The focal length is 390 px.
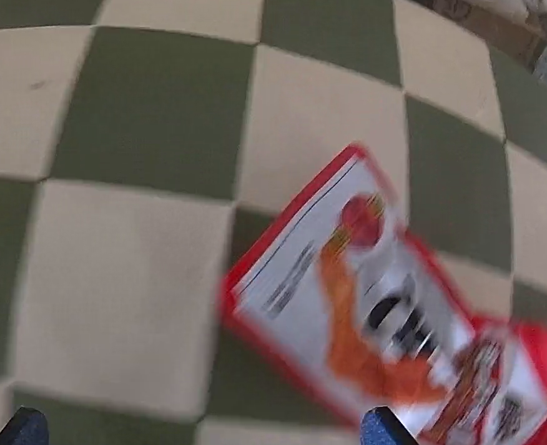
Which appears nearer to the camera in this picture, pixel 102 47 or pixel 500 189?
pixel 102 47

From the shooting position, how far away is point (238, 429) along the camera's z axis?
12.2 cm

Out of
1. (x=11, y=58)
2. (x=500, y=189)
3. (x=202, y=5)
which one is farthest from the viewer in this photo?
(x=500, y=189)

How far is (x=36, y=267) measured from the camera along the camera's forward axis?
0.383 feet

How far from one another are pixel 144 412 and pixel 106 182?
8.5cm

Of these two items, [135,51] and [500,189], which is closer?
[135,51]

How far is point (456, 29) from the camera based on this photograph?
0.22 metres

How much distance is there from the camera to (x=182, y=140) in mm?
142

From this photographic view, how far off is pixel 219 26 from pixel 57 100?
79mm

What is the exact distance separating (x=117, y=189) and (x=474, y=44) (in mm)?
246

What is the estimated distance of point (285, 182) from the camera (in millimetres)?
149

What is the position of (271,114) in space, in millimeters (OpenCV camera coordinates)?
(1, -45, 155)

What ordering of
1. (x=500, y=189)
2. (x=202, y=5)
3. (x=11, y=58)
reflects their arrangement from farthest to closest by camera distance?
(x=500, y=189) > (x=202, y=5) > (x=11, y=58)

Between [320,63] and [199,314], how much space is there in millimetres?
125

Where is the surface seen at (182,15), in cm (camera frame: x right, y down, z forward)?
(-3.7, -9.8, 15.7)

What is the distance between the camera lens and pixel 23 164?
4.88 inches

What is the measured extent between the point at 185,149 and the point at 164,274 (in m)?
0.05

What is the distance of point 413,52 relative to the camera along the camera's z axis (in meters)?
0.19

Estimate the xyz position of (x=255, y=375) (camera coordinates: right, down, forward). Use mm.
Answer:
(-5, 54, 129)

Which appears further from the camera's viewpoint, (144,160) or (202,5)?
(202,5)

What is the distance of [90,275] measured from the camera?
12.1cm

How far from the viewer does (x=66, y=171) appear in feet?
0.42

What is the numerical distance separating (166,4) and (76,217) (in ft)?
0.36
